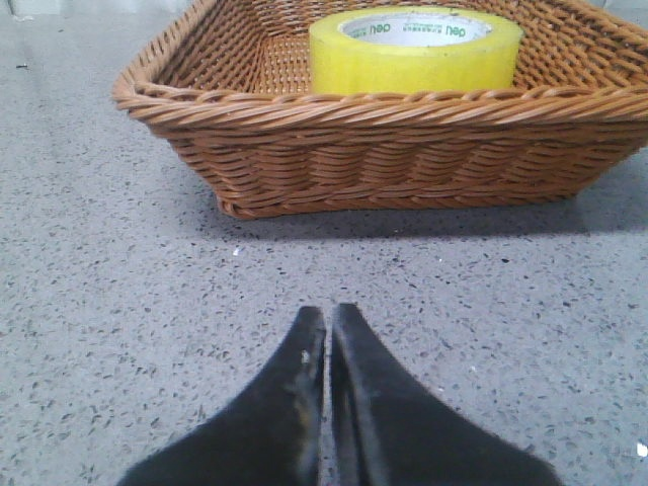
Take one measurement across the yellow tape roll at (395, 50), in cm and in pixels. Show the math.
Physical size ≈ 10.3 cm
Edges: (311, 51), (517, 48)
Size in pixels = √((517 - 311)² + (51 - 48)²) = 206 px
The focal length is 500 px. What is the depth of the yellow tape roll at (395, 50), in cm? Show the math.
Depth = focal length · physical size / size in pixels = 500 · 10.3 / 206 = 25.0 cm
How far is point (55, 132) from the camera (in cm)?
32.9
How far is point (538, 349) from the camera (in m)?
0.173
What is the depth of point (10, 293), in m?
0.202
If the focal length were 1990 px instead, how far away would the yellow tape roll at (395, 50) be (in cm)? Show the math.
Depth = focal length · physical size / size in pixels = 1990 · 10.3 / 206 = 99.5 cm
